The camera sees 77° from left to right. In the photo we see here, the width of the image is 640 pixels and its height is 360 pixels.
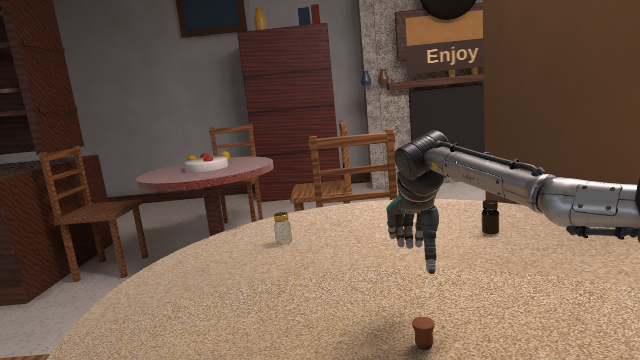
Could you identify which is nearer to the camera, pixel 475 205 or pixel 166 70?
pixel 475 205

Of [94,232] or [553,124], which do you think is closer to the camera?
[553,124]

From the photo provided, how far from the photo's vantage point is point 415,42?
14.337 ft

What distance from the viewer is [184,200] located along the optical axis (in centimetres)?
532.5

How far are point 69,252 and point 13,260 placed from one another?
1.176 ft

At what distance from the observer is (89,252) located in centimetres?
341.2

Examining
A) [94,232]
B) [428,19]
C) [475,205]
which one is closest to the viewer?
[475,205]

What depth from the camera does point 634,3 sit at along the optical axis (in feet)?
3.67

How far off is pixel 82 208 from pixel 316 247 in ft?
8.88

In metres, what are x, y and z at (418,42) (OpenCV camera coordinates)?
(1.073, -1.498, 4.370)

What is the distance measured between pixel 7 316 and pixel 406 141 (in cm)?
395.1

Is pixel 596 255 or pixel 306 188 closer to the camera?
pixel 596 255

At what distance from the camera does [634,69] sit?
114.1 centimetres

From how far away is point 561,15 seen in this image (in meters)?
1.46

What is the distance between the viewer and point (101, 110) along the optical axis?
5214mm

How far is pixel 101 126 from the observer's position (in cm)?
525.7

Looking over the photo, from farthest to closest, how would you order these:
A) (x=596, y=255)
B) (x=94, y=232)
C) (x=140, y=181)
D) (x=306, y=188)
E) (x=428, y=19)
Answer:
1. (x=428, y=19)
2. (x=94, y=232)
3. (x=306, y=188)
4. (x=140, y=181)
5. (x=596, y=255)

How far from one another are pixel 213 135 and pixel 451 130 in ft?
8.80

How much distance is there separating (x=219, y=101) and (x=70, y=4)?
213.7 centimetres

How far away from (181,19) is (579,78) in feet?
15.34

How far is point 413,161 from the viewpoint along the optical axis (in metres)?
0.55

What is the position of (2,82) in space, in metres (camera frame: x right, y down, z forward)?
(-2.608, -0.801, 3.293)

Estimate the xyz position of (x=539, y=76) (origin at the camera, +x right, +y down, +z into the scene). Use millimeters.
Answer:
(899, -424, 1642)
